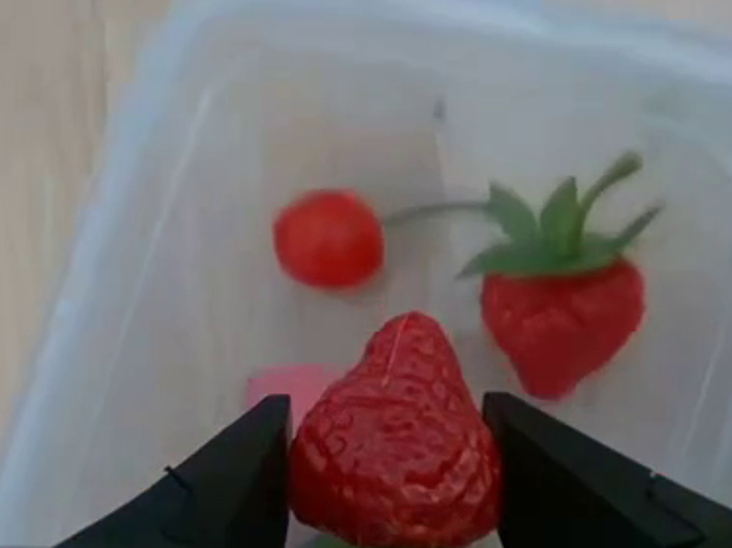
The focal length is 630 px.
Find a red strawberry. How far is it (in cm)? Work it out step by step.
Pixel: (393, 472)
Edge pixels: (289, 495), (477, 409)
Size in the image = sqrt((477 - 289)^2 + (495 - 409)^2) = 207 px
Physical size: about 2.9 cm
Depth = focal length * physical size / size in the image = 630 * 2.9 / 207 = 8.8 cm
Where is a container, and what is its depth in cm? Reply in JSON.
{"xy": [397, 84], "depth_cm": 16.3}
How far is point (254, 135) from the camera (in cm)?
17.2
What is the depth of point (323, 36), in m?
0.17
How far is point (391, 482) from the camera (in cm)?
8.1
